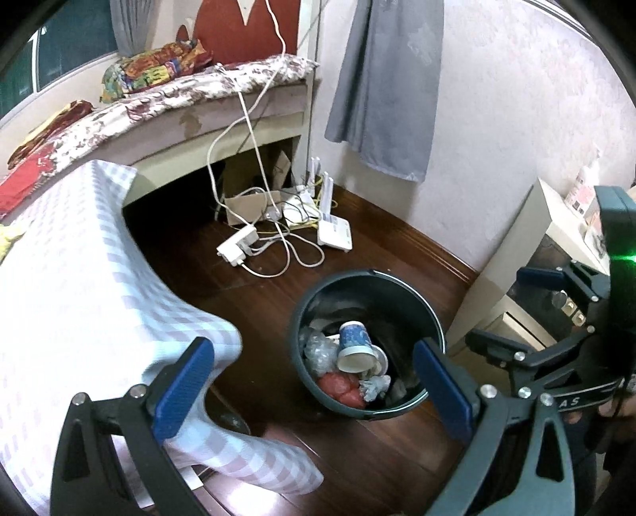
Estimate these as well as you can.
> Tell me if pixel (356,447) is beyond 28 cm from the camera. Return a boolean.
true
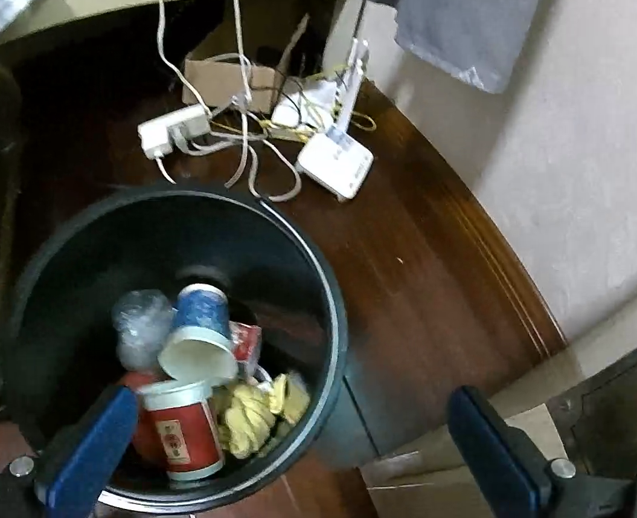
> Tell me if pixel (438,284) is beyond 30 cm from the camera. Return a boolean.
true
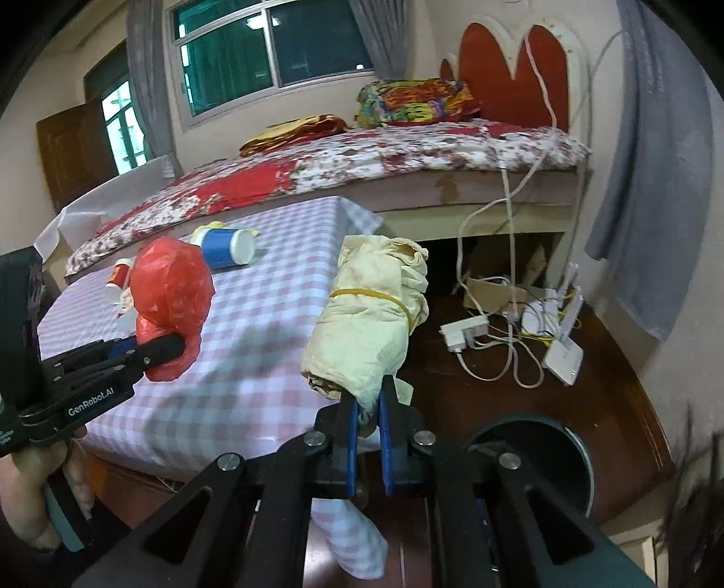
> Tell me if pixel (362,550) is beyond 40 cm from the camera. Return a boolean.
false
